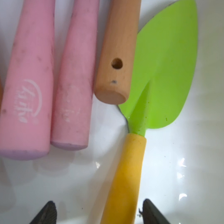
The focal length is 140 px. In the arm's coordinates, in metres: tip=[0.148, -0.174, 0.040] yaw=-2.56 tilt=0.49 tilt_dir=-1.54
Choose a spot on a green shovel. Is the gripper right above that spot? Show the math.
Green shovel: at (146, 112)
Spot straight below the gripper: (91, 187)
Offset right in the image ≈ 0.047 m
Offset up in the image ≈ 0.061 m
Image right, in the arm's axes = (cos(yaw), sin(yaw)) = (cos(-2.56), sin(-2.56)) = (-0.836, -0.549)
Image up, in the arm's axes = (-sin(yaw), cos(yaw)) = (0.549, -0.836)
Move = offset right · image right + offset up · image up = 0.047 · (-0.836, -0.549) + 0.061 · (0.549, -0.836) = (-0.006, -0.077) m
New position = tip + move = (0.148, -0.174) + (-0.006, -0.077) = (0.142, -0.251) m
Distance to move = √((-0.006)² + (-0.077)²) = 0.077 m
Lined up (within 0.02 m)? 0.077 ≥ 0.02, so no
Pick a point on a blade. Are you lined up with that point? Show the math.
Blade: at (166, 65)
Spot straight below the gripper: (91, 187)
Offset right in the image ≈ 0.065 m
Offset up in the image ≈ 0.099 m
Image right, in the arm's axes = (cos(yaw), sin(yaw)) = (cos(-2.56), sin(-2.56)) = (-0.836, -0.549)
Image up, in the arm's axes = (-sin(yaw), cos(yaw)) = (0.549, -0.836)
Move = offset right · image right + offset up · image up = 0.065 · (-0.836, -0.549) + 0.099 · (0.549, -0.836) = (0.000, -0.118) m
New position = tip + move = (0.148, -0.174) + (0.000, -0.118) = (0.148, -0.292) m
Distance to move = √(0.000² + (-0.118)²) = 0.118 m
Lined up (within 0.02 m)? 0.118 ≥ 0.02, so no
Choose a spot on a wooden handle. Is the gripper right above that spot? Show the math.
Wooden handle: at (116, 54)
Spot straight below the gripper: (91, 187)
Offset right in the image ≈ 0.009 m
Offset up in the image ≈ 0.092 m
Image right, in the arm's axes = (cos(yaw), sin(yaw)) = (cos(-2.56), sin(-2.56)) = (-0.836, -0.549)
Image up, in the arm's axes = (-sin(yaw), cos(yaw)) = (0.549, -0.836)
Move = offset right · image right + offset up · image up = 0.009 · (-0.836, -0.549) + 0.092 · (0.549, -0.836) = (0.043, -0.082) m
New position = tip + move = (0.148, -0.174) + (0.043, -0.082) = (0.191, -0.256) m
Distance to move = √(0.043² + (-0.082)²) = 0.093 m
Lined up (within 0.02 m)? 0.093 ≥ 0.02, so no
